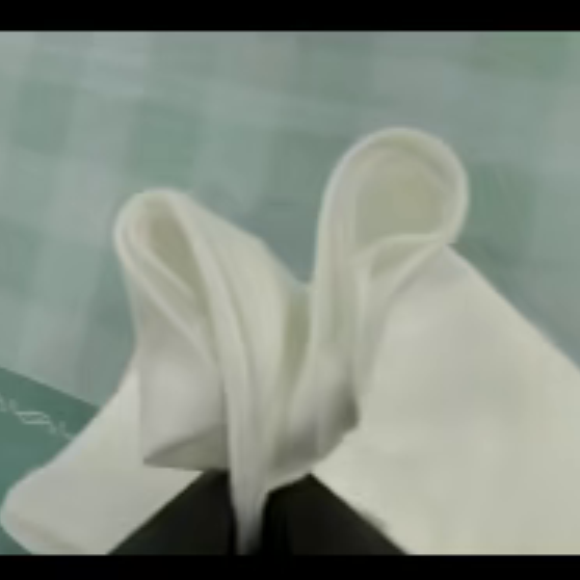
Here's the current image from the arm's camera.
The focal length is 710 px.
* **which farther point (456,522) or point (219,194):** Point (219,194)
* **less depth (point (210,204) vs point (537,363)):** Point (537,363)
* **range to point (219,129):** 35 centimetres
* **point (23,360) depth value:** 38 centimetres
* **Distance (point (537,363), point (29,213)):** 27 centimetres
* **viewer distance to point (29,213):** 39 centimetres
